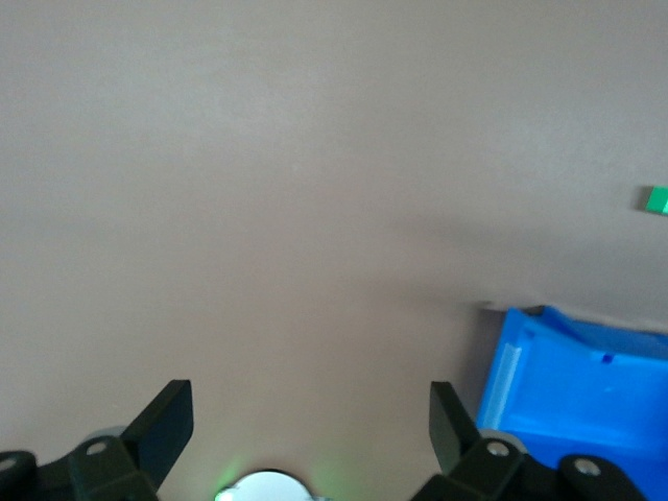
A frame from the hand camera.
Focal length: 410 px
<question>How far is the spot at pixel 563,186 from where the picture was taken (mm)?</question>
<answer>~551 millimetres</answer>
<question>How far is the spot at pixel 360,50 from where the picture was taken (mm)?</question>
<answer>~522 millimetres</answer>
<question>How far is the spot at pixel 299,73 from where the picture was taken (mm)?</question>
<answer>~532 millimetres</answer>
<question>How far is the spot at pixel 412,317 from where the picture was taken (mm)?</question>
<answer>~606 millimetres</answer>
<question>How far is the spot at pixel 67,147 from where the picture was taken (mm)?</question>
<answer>~569 millimetres</answer>
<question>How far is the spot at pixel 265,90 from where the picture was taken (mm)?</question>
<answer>~539 millimetres</answer>
